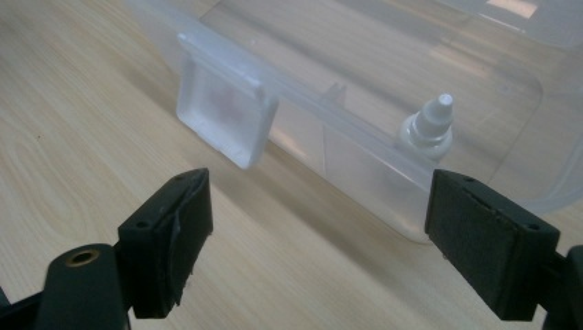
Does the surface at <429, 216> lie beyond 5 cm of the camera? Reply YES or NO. YES.
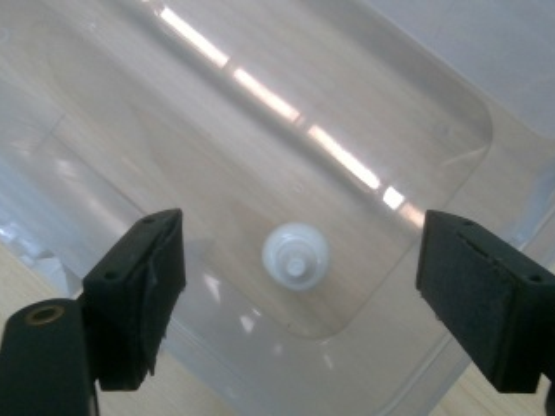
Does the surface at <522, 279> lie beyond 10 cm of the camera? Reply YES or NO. NO.
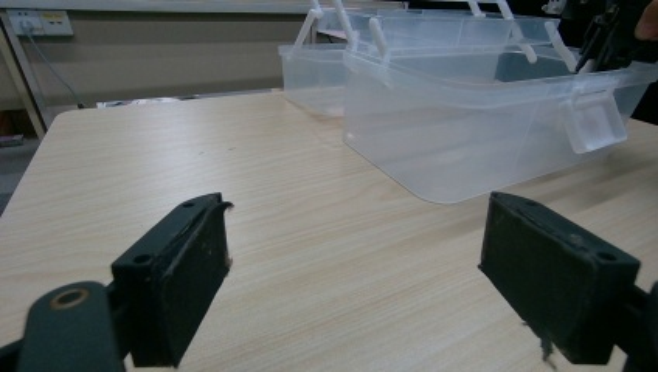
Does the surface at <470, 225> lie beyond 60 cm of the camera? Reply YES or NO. NO.
